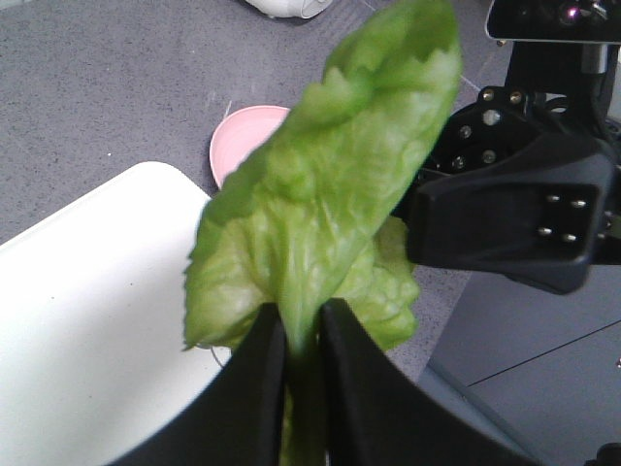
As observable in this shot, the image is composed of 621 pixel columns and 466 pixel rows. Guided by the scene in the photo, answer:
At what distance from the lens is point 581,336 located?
41.68 inches

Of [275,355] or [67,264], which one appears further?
[67,264]

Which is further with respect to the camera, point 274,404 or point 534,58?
point 534,58

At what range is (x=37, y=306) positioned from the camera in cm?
40.1

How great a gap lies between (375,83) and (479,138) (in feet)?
0.41

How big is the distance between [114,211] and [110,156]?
0.246ft

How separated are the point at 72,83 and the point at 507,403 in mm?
1367

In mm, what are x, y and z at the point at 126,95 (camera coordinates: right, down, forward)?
(-207, -139, 572)

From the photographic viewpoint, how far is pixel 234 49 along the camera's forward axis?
70.0 centimetres

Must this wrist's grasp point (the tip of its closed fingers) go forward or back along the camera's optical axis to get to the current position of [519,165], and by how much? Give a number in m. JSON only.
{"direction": "forward", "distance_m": 0.031}

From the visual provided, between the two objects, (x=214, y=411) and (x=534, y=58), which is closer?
(x=214, y=411)

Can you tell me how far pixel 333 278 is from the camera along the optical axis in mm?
113

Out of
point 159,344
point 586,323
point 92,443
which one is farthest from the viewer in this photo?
point 586,323

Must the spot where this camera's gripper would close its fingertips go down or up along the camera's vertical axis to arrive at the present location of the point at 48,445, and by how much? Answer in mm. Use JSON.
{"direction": "down", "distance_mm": 140}

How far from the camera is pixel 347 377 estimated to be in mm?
82

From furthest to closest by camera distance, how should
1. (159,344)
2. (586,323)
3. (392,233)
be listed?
(586,323) → (159,344) → (392,233)

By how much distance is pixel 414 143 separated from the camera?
0.11m

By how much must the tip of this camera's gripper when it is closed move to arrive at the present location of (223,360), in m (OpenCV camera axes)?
(-0.070, 0.105, 0.314)

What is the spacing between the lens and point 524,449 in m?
1.44

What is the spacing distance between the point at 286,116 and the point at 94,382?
1.158 feet

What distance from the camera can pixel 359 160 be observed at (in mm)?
111

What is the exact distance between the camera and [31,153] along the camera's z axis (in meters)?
0.48

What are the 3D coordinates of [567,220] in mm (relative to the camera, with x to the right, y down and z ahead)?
(93, 3, 167)

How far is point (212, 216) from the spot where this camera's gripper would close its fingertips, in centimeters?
3.7

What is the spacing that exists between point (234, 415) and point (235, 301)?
0.05m

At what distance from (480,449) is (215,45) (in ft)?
2.30

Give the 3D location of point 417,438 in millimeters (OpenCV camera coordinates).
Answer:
(15, 30, 63)
